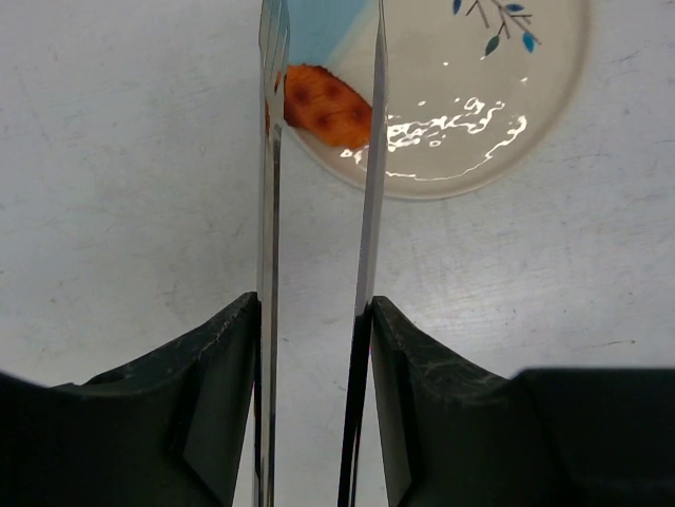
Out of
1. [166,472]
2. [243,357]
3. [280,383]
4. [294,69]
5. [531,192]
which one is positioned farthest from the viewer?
[280,383]

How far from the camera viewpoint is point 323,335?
311 millimetres

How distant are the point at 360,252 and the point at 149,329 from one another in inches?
6.89

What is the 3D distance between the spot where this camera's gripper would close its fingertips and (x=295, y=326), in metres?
0.167

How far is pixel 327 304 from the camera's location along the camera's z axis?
1.007 ft

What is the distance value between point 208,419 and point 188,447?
1.3 cm

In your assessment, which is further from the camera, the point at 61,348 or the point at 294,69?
the point at 61,348

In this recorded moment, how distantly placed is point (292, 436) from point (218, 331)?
250mm

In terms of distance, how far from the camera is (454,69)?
270mm

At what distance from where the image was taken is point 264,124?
29.2 centimetres

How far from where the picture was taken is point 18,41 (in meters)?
0.300

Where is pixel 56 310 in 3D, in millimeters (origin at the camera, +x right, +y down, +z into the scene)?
(-218, 42, 327)

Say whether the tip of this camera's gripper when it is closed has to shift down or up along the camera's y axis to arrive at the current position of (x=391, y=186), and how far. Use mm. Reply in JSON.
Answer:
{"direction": "up", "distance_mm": 66}

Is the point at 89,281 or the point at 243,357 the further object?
the point at 89,281

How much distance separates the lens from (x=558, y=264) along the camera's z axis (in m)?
0.288

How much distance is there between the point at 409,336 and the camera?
0.330 ft

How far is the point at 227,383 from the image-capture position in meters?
0.105

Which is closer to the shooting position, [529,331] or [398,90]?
[398,90]

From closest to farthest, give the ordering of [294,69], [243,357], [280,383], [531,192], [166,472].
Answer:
1. [166,472]
2. [243,357]
3. [294,69]
4. [531,192]
5. [280,383]

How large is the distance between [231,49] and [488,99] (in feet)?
0.588

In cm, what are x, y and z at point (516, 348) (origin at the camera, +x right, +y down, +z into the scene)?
(13.5, 6.5, 29.9)

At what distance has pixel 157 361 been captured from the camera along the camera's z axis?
0.281 feet

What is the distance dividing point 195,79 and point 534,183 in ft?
0.813

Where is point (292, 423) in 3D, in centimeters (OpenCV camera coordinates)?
(-2.9, 12.9, 32.2)

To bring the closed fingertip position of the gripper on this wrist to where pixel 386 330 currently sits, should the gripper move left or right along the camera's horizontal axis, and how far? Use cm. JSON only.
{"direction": "right", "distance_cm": 2.0}

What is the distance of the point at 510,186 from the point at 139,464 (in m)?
0.282

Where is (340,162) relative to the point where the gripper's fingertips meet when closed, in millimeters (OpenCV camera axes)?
(13, -82, 133)
